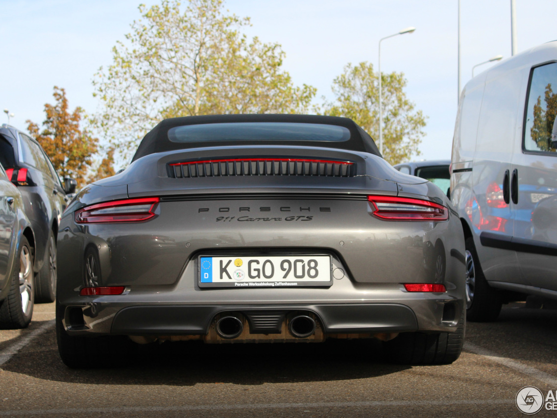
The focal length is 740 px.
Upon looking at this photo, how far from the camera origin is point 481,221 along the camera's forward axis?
6.11 metres

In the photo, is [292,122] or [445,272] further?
[292,122]

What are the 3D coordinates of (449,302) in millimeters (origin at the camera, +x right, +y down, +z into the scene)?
(842, 458, 3667)

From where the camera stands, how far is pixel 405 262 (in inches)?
139

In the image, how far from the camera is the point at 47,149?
54780 millimetres

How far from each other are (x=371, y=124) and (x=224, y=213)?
161 feet

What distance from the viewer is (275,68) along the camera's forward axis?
38.2 meters

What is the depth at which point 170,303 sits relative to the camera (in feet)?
11.3

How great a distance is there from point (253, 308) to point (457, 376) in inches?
50.3

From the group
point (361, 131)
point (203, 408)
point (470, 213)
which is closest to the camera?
point (203, 408)

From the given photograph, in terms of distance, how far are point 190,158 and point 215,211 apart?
0.39 meters

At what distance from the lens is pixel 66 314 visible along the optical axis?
3.71m

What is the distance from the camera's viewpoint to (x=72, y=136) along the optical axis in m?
55.9

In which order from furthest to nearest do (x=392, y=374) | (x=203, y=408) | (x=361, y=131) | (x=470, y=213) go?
(x=470, y=213), (x=361, y=131), (x=392, y=374), (x=203, y=408)

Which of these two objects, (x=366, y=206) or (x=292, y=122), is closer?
(x=366, y=206)

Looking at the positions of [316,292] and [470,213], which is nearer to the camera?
[316,292]

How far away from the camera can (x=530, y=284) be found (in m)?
5.33

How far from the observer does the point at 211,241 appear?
3436mm

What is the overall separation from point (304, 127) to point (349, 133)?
0.30 meters

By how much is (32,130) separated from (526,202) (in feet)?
185

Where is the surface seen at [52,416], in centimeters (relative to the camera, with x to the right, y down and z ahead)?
(-97, 89, 319)

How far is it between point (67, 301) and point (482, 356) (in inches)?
99.3

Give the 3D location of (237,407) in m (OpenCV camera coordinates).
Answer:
(-0.18, 0.88, 3.30)
